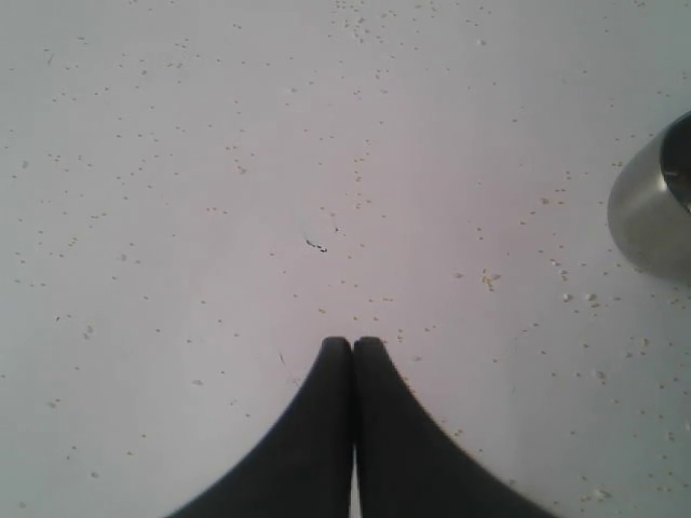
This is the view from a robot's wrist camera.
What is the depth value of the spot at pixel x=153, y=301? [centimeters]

About 33.2 centimeters

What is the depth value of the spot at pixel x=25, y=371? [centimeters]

About 32.2 centimeters

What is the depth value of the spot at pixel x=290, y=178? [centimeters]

About 35.6 centimeters

